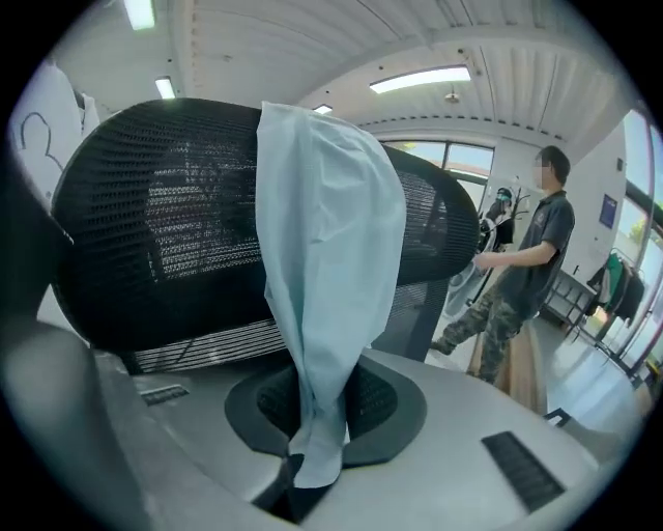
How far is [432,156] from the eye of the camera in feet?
8.173

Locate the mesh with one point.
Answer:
[155,227]

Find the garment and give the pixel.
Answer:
(332,239)

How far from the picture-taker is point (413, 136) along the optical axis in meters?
2.489

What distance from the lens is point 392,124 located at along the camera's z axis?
2615 millimetres

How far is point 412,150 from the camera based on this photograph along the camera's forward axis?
2749mm

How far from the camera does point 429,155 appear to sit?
2.529m
